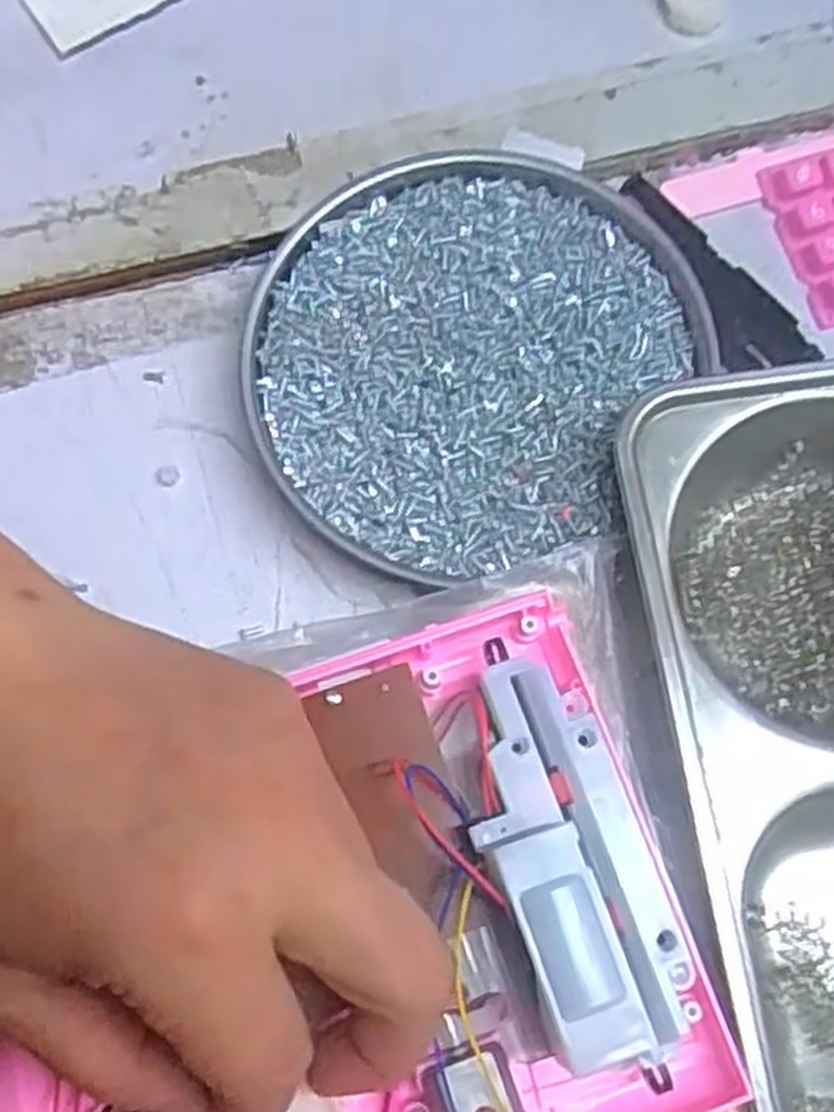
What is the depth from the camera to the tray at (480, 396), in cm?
30.4
